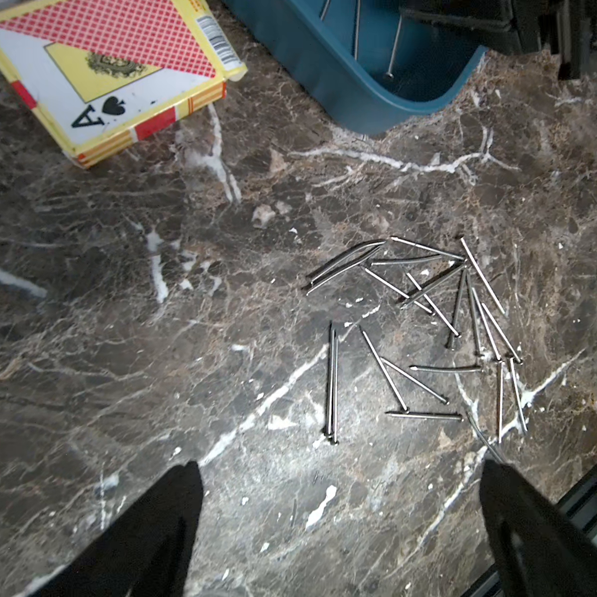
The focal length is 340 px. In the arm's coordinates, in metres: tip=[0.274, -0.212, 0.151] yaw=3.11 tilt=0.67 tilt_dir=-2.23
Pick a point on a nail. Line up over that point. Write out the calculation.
Nail: at (475, 264)
Where the gripper would land: (254, 385)
Error right in the picture ≈ 0.190 m
Error up in the picture ≈ 0.084 m
Picture right, in the arm's axes = (cos(yaw), sin(yaw)) = (cos(3.11), sin(3.11)) = (-1.000, 0.032)
Picture up, in the arm's axes = (-sin(yaw), cos(yaw)) = (-0.032, -1.000)
Move = error right × picture right + error up × picture up = 0.190 × (-1.000, 0.032) + 0.084 × (-0.032, -1.000) = (-0.193, -0.078) m
Goal = tip + move = (0.274, -0.212) + (-0.193, -0.078) = (0.081, -0.290) m
Length of the move = √((-0.193)² + (-0.078)²) = 0.208 m
Lined up already (within 0.02 m)? 0.208 ≥ 0.02, so no
